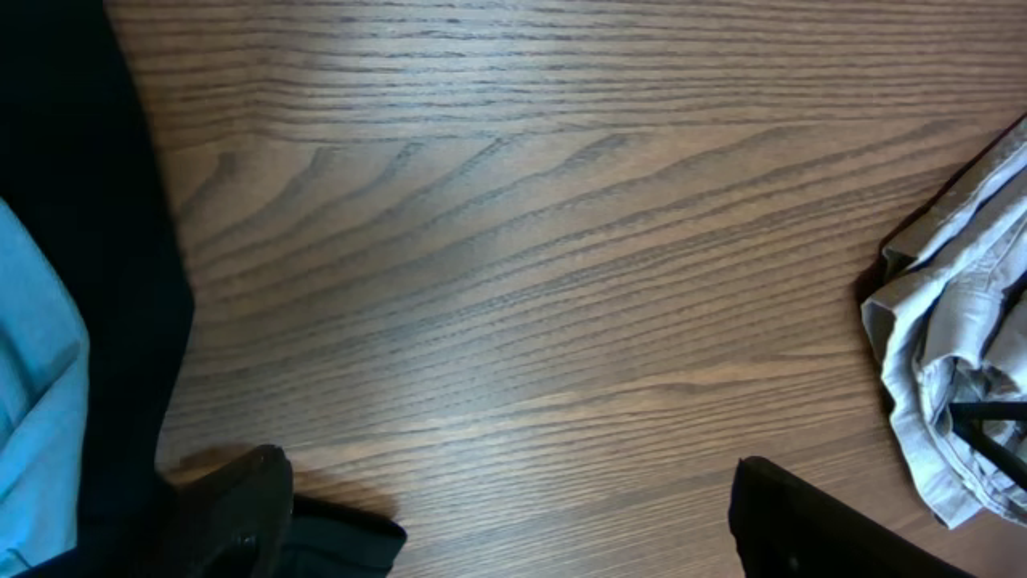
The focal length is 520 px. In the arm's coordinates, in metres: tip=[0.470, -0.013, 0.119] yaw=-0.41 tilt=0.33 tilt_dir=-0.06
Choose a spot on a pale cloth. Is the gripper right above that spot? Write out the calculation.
Pale cloth: pixel (947, 310)
Where the gripper would land: (418, 272)
Gap right in the picture ≈ 0.284 m
Gap up in the picture ≈ -0.040 m
Picture right, in the arm's axes = (cos(yaw), sin(yaw)) = (cos(-0.41), sin(-0.41)) = (0.917, -0.399)
Picture up, in the arm's axes = (-sin(yaw), cos(yaw)) = (0.399, 0.917)
Move = gap right × picture right + gap up × picture up = 0.284 × (0.917, -0.399) + (-0.040) × (0.399, 0.917) = (0.244, -0.150) m
New position = tip + move = (0.470, -0.013) + (0.244, -0.150) = (0.714, -0.163) m
Length of the move = √(0.244² + (-0.150)²) = 0.286 m
Lined up (within 0.02 m)? 0.286 ≥ 0.02, so no
